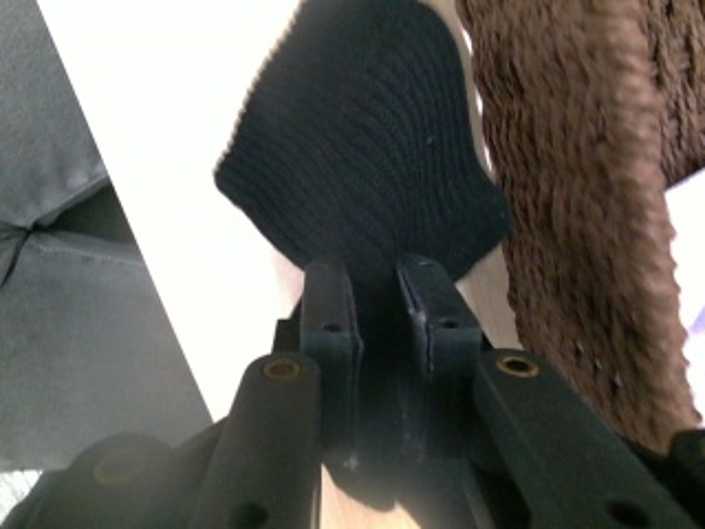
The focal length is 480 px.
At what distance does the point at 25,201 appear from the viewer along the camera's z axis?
355 millimetres

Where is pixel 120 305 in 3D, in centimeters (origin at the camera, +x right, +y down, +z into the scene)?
(-17.3, 3.0, 34.6)

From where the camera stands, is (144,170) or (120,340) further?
(120,340)

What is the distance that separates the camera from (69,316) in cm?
34.1

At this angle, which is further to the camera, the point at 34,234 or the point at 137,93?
the point at 34,234

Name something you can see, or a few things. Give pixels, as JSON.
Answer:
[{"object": "black ribbed knit cloth", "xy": [362, 142]}]

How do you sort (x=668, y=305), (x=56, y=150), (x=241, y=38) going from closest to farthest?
(x=668, y=305)
(x=241, y=38)
(x=56, y=150)

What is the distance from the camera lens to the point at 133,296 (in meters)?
0.349

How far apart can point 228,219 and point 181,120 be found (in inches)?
1.96

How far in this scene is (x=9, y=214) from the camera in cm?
35.7

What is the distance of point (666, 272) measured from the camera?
10.6cm

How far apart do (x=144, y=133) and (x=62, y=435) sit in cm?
24.8

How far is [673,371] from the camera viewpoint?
0.111 metres

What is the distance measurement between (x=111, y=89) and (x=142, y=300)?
178 mm

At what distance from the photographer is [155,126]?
8.53 inches

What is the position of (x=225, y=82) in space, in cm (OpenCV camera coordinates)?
(-5.7, -8.2, 21.2)

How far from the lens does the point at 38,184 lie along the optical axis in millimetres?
350
